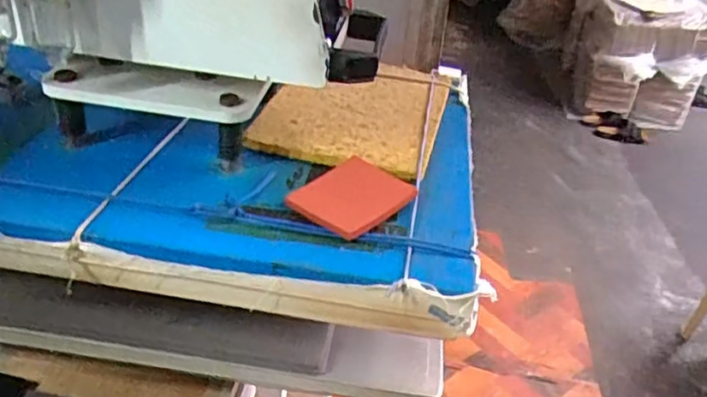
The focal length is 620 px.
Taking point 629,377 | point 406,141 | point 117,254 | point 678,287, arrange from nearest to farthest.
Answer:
1. point 117,254
2. point 406,141
3. point 629,377
4. point 678,287

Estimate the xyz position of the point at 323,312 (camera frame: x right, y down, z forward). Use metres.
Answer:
(-0.023, 0.091, 0.495)

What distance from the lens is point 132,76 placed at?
55.7cm

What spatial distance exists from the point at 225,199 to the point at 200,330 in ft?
0.434

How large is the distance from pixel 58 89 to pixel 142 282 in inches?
7.50

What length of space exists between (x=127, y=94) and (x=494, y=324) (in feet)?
5.302

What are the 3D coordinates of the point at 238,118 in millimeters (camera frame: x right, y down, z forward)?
(-99, -69, 538)

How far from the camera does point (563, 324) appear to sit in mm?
2027

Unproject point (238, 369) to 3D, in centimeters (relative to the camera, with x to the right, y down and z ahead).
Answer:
(-10.5, 15.6, 57.0)

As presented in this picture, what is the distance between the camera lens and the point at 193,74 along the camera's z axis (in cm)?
54.4

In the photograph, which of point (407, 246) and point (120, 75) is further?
point (120, 75)

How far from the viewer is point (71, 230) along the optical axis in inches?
19.45

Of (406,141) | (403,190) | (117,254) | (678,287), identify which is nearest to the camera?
(117,254)

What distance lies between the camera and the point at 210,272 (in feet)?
1.589

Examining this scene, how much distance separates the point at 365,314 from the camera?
1.601ft

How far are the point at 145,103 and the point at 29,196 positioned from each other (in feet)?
0.401

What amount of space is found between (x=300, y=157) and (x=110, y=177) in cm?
17.5

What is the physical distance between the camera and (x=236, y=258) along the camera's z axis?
479 mm

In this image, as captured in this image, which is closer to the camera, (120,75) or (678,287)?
(120,75)

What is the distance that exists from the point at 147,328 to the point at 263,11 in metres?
0.302

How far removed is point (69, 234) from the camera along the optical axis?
0.493 m

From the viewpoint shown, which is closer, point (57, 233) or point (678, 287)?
point (57, 233)

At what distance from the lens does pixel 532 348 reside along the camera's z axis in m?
1.916
